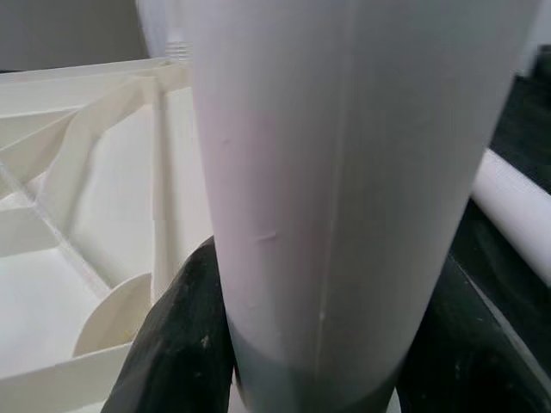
[request] What's the depth to pixel column 194, row 295? Round it.
[reply] Around 6 cm
[request] What's the depth to pixel column 157, row 77? Round it.
[reply] Around 35 cm
[request] What's the depth to pixel column 228, row 386? Round it.
[reply] Around 6 cm
[request] What's the depth to pixel column 469, row 299? Round it.
[reply] Around 6 cm
[request] What's the depth to pixel column 257, row 371? Round it.
[reply] Around 6 cm
[request] What's the depth to pixel column 17, row 253? Round it.
[reply] Around 17 cm
[request] Tell me how far into the scene pixel column 491, row 275 sits, measured from the camera. Round it.
[reply] Around 16 cm
[request] Estimate the distance that separates pixel column 17, row 253 and pixel column 469, row 299. Round it.
[reply] Around 20 cm
